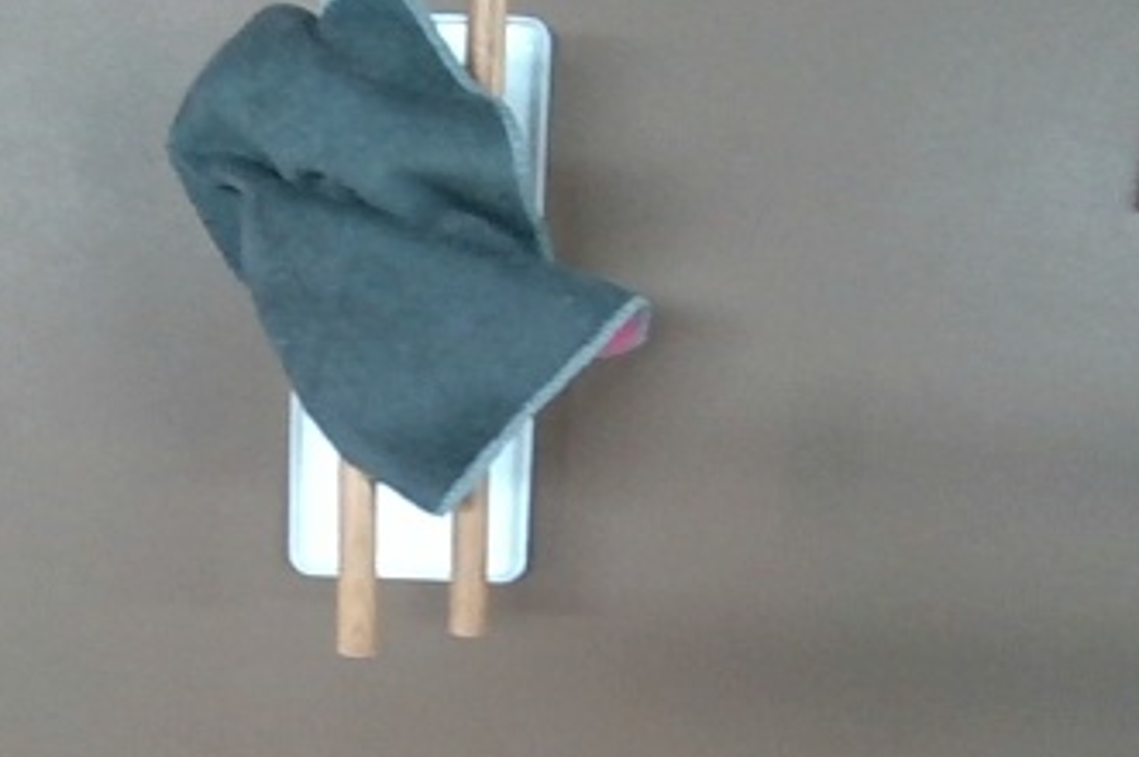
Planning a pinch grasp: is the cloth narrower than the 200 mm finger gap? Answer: yes
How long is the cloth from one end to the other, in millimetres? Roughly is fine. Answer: roughly 164 mm
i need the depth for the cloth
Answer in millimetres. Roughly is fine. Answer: roughly 432 mm
